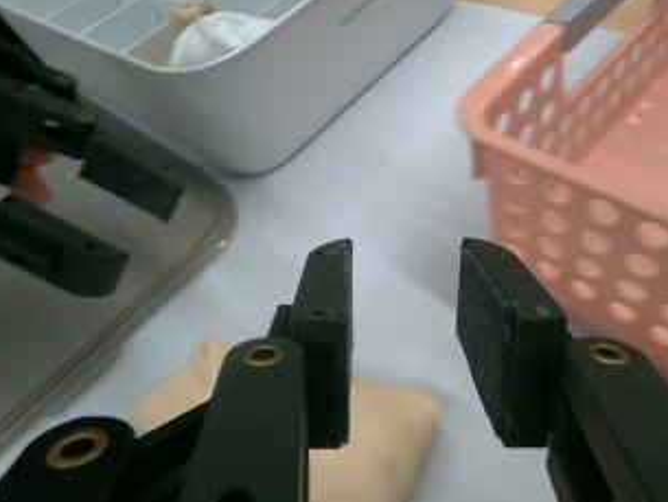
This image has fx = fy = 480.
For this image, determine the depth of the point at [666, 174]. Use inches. 8.4 in.
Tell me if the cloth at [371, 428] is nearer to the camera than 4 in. No.
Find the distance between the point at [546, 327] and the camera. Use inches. 2.8 in.
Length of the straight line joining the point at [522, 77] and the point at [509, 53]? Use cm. 1.2 cm.
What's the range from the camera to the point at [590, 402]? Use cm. 5.9 cm.
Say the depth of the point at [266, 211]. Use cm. 27.3 cm.
